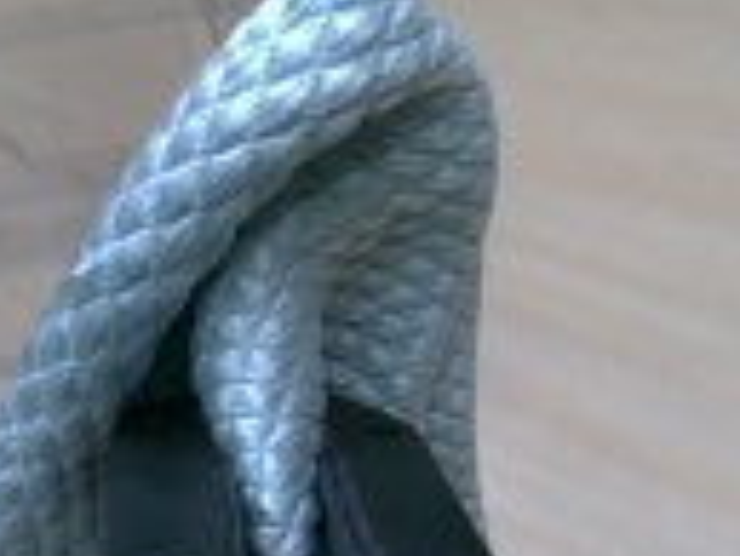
Operator: So which is further, the folded grey cloth at (295, 260) or the surface at (691, 352)? Use a full sentence.
Robot: For the folded grey cloth at (295, 260) versus the surface at (691, 352), the deeper object is the surface at (691, 352).
Operator: How far off is the surface at (364, 31) from whoever took this picture? Tell me briefly.
Robot: The surface at (364, 31) is at a depth of 9.1 cm.
Operator: So is the surface at (186, 369) further from the camera than 4 cm, would you say?
Robot: Yes
Operator: the depth at the surface at (180, 197)? Answer in a sentence.
Robot: The distance from the camera to the surface at (180, 197) comes out to 8.8 cm.
Operator: Determine whether the surface at (639, 65) or the surface at (146, 513) is closer to the camera. Use a full sentence.
Robot: Depth-wise, of the surface at (639, 65) and the surface at (146, 513), the nearer is the surface at (146, 513).
Operator: If I'm looking through this camera, how far away is the surface at (370, 432)? Use a full sentence.
Robot: The z-distance from the camera to the surface at (370, 432) is 9.6 cm.
